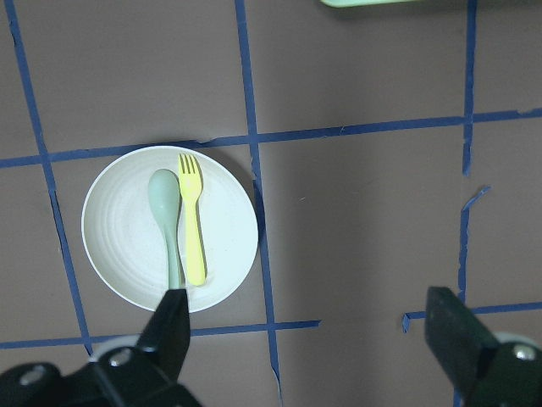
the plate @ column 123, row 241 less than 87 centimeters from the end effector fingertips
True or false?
true
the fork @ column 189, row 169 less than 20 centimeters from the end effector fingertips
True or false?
false
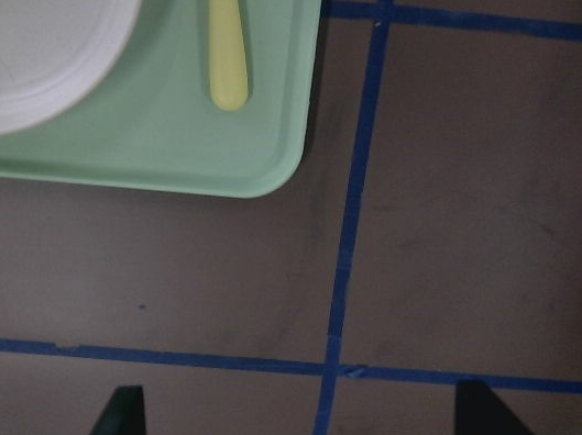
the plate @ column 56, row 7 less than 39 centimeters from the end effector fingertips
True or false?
true
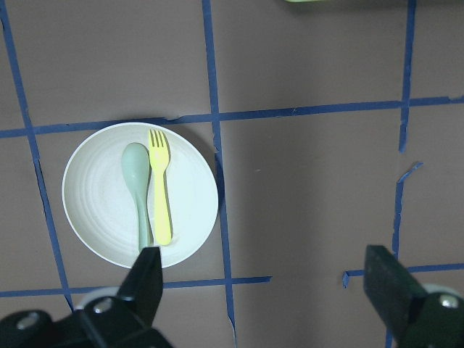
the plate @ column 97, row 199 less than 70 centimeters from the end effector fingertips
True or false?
true
